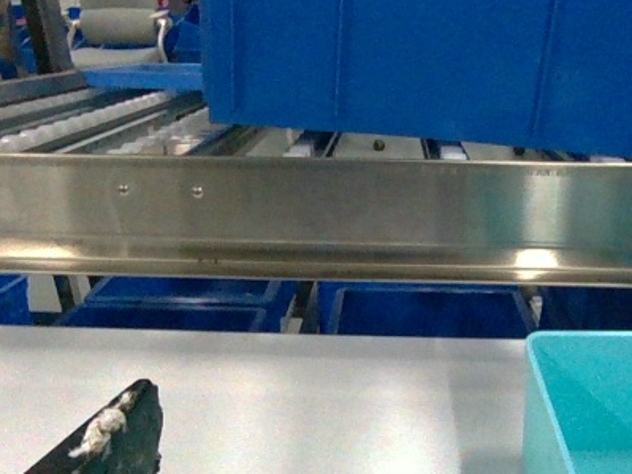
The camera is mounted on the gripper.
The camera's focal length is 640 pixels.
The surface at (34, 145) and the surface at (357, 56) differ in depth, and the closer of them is the surface at (357, 56).
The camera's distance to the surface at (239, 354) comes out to 57.2 cm.
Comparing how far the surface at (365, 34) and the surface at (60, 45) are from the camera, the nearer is the surface at (365, 34).
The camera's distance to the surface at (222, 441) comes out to 47.3 cm.
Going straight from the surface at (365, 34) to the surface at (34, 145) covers 40.0 cm.
